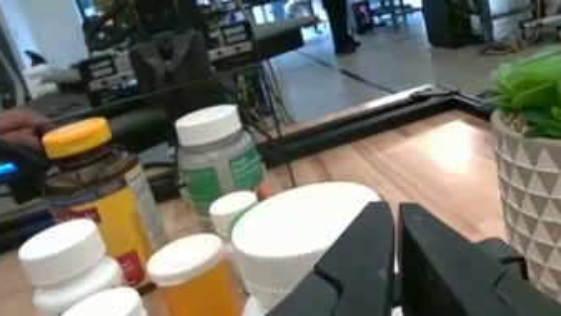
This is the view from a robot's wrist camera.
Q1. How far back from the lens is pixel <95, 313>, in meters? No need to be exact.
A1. 0.26 m

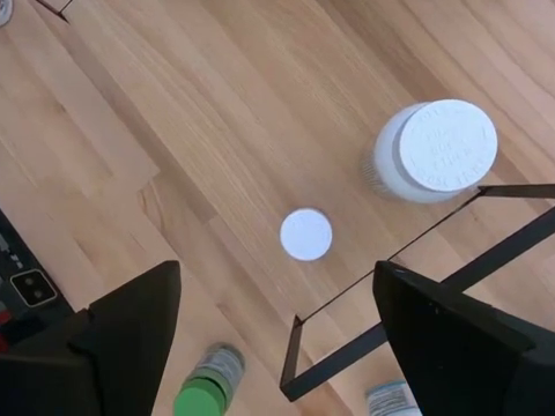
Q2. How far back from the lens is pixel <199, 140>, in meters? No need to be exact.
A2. 0.36 m

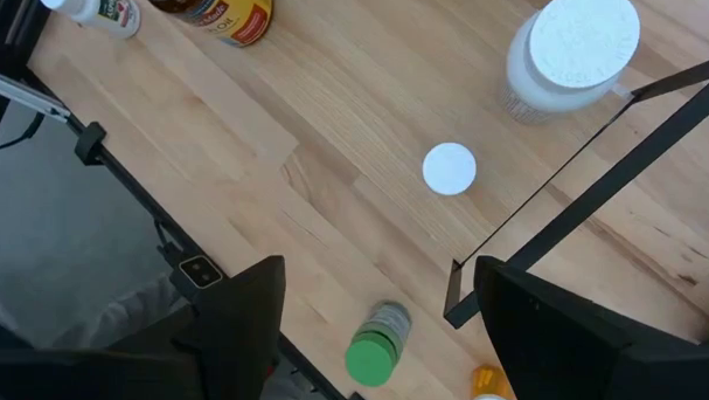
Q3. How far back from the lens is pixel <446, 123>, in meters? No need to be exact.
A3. 0.35 m

